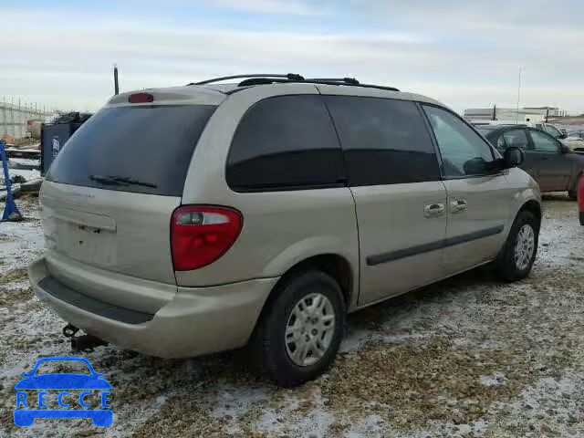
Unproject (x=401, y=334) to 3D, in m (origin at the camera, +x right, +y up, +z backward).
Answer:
(0.79, -0.82, -3.93)

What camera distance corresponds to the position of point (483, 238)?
4.52m

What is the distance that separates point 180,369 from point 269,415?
2.53 feet

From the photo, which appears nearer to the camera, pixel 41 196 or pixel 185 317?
pixel 185 317

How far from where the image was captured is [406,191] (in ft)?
12.1

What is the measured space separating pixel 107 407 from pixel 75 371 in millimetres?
529

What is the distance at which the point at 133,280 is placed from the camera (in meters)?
2.75

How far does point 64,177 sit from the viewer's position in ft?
10.6

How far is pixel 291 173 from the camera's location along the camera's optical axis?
3016 mm

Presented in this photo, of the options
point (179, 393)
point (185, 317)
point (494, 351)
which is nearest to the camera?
point (185, 317)

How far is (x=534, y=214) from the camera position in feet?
17.4

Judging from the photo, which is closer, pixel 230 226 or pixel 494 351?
pixel 230 226

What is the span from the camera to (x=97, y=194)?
290 cm

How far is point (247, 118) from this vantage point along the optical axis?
2.93 meters

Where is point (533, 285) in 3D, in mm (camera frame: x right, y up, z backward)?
(2244, -615, -5117)

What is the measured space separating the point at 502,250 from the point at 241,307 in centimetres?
307

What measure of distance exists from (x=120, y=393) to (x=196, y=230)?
1162mm

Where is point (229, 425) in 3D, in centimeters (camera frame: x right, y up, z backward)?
(-32, -104, -278)

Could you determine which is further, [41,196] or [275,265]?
[41,196]

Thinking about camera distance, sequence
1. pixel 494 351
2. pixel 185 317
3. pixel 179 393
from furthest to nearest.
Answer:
pixel 494 351 > pixel 179 393 > pixel 185 317

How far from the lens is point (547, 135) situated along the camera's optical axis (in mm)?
10875

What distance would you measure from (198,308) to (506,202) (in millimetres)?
3214

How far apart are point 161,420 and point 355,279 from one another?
4.50 feet
